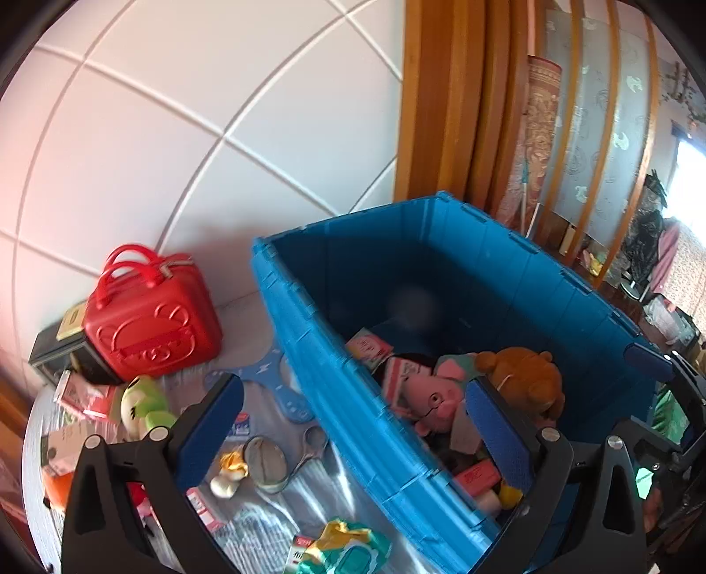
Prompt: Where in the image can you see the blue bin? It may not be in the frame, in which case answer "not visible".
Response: (508, 283)

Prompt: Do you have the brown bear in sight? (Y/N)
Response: Y

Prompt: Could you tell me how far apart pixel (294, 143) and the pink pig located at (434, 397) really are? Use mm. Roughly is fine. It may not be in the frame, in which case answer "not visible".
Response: 609 mm

